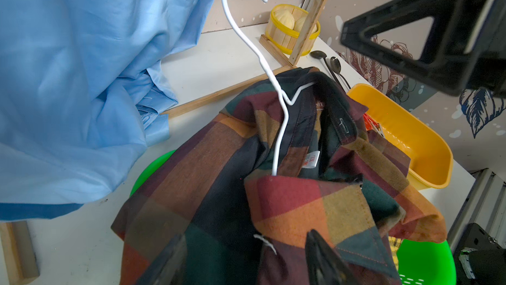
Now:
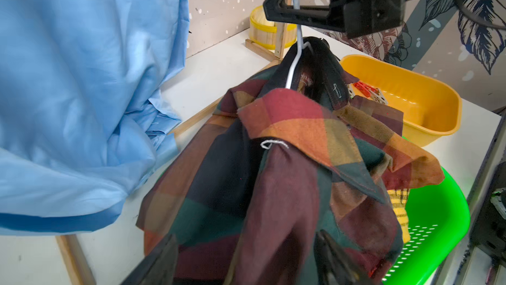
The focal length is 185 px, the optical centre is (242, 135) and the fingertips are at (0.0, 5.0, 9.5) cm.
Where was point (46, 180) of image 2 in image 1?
[4, 162]
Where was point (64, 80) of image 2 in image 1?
[57, 22]
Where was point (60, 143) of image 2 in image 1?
[31, 102]
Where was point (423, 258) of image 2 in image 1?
out of view
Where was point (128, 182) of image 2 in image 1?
[115, 174]
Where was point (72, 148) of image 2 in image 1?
[45, 112]
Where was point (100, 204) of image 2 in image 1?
[73, 198]
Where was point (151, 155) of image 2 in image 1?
[142, 139]
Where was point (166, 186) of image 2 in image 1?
[163, 195]
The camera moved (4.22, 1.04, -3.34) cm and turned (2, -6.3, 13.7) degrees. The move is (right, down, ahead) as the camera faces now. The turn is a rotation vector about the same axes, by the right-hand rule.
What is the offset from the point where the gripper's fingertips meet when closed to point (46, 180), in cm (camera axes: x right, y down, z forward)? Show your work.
In image 1: (4, 162)
Lens distortion: small
With the camera's turn undone = (4, 162) rotated by (-2, 6.3, -13.7) degrees = (61, 213)
Parallax in y = 213 - 180 = 33 px
Pixels from centre = 213 - 135 = 78 px
Depth = (focal length × move down - pixels from centre × move ahead) / parallax = (185 × 1.04 - 78 × (-3.34)) / 33 = (192.4 - (-260.52)) / 33 = 452.92 / 33 = 13.7 cm
Right of the camera ≈ -14.6 cm
Down from the camera ≈ 3.1 cm
From the fingertips = (right, down, depth) - fingertips = (-14.6, 3.1, 13.7) - (0.0, 5.0, 9.5) = (-14.6, -1.9, 4.2) cm
Between the fingers? no
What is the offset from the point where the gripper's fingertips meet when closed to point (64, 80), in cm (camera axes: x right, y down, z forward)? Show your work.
In image 1: (57, 22)
Lens distortion: small, but non-square pixels can throw off triangulation
Estimated depth ≈ 16.9 cm
Right of the camera ≈ -16.3 cm
Down from the camera ≈ -4.8 cm
From the fingertips = (right, down, depth) - fingertips = (-16.3, -4.8, 16.9) - (0.0, 5.0, 9.5) = (-16.3, -9.8, 7.4) cm
Between the fingers? no
